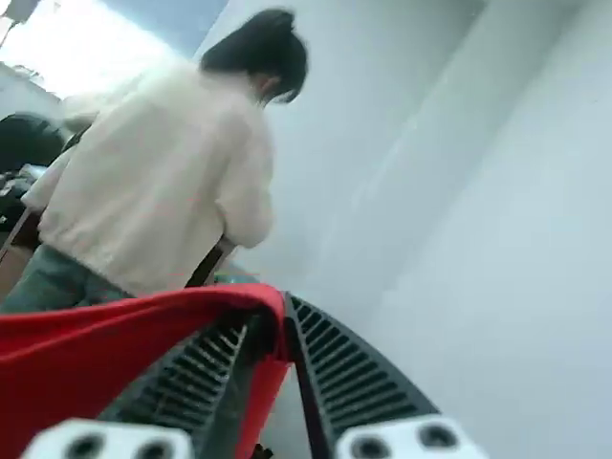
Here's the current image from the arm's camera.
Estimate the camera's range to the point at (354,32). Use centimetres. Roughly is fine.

211 centimetres

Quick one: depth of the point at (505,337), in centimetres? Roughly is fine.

101 centimetres

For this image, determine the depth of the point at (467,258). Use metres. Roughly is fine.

1.31 metres

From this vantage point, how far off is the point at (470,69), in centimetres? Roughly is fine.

189 centimetres

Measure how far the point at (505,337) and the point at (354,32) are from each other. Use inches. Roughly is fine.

64 inches

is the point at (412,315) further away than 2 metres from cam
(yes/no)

no

